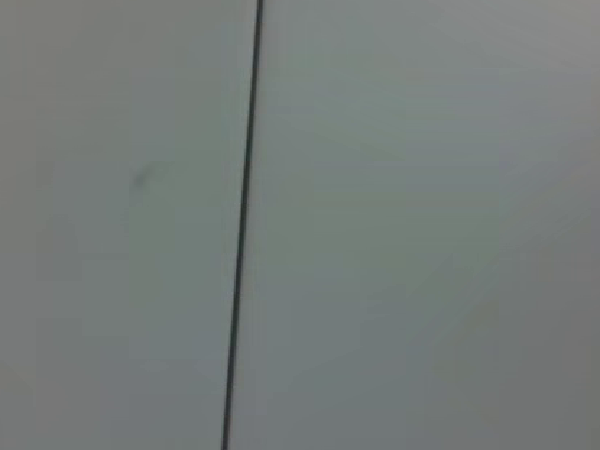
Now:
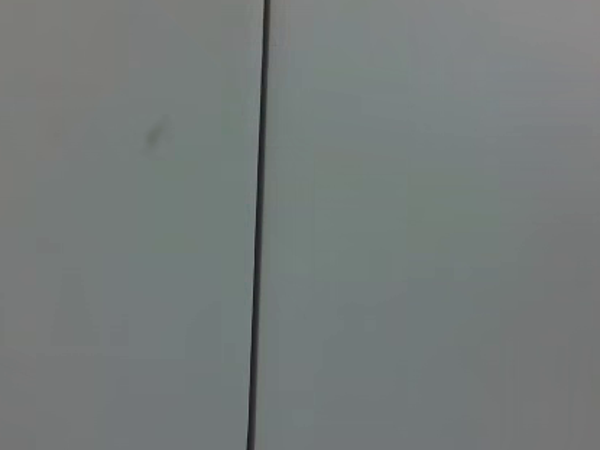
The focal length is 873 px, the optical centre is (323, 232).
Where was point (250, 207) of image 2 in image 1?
[233, 251]
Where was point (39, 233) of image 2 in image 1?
[26, 269]
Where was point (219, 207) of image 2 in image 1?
[202, 249]
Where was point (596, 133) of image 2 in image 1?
[565, 193]
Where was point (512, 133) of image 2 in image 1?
[486, 189]
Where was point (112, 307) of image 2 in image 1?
[94, 344]
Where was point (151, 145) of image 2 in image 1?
[139, 186]
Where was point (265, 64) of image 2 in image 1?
[252, 112]
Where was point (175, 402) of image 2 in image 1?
[152, 441]
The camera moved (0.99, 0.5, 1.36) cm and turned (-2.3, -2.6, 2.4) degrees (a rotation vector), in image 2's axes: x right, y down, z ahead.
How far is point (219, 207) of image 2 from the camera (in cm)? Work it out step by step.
In image 1: (202, 249)
Lens distortion: small
With the camera's turn undone = (202, 249) rotated by (2.3, 2.6, -2.4) degrees = (242, 218)
Disparity in x = 242 - 219 = 23 px
Pixels from centre = 242 - 323 = -81 px
Depth = (focal length * move right - pixels from centre * move ahead) / disparity = (873 * 0.99 - (-81) * 1.36) / 23 = (864.27 - (-110.16)) / 23 = 974.43 / 23 = 42.4 cm
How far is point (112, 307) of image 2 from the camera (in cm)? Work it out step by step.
In image 1: (94, 344)
Lens distortion: small
With the camera's turn undone = (94, 344) rotated by (2.3, 2.6, -2.4) degrees = (141, 316)
Disparity in x = 141 - 112 = 29 px
Pixels from centre = 141 - 323 = -182 px
Depth = (focal length * move right - pixels from centre * move ahead) / disparity = (873 * 0.99 - (-182) * 1.36) / 29 = (864.27 - (-247.52)) / 29 = 1111.79 / 29 = 38.3 cm
